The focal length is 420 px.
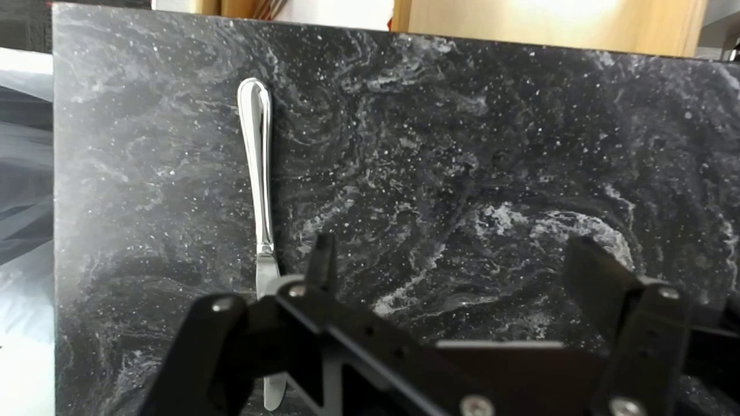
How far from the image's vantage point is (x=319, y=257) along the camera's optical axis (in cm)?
13.7

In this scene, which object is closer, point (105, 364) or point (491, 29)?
point (105, 364)

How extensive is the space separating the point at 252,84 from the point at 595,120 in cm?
20.5

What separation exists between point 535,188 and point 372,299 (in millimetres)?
124

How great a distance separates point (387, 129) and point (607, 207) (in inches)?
5.35

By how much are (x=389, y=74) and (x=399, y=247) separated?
4.21 inches

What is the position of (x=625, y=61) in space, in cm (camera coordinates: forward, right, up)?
(23.2, 13.8, 8.1)

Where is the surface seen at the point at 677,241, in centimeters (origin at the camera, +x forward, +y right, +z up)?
(24.1, 17.3, -1.8)

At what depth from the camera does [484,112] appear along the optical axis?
249 millimetres

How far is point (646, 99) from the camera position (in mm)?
233

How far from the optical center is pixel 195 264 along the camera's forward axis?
0.984ft

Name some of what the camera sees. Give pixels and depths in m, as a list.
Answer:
- knife [261,196]: 0.276 m

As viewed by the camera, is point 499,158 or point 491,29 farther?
point 491,29

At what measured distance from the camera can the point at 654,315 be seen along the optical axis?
3.91 inches

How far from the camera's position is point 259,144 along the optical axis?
272mm

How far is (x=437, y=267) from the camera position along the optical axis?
0.27 m

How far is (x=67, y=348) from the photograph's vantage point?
33.2 centimetres

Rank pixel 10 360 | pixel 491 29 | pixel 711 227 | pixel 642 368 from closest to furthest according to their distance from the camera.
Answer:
1. pixel 642 368
2. pixel 711 227
3. pixel 491 29
4. pixel 10 360
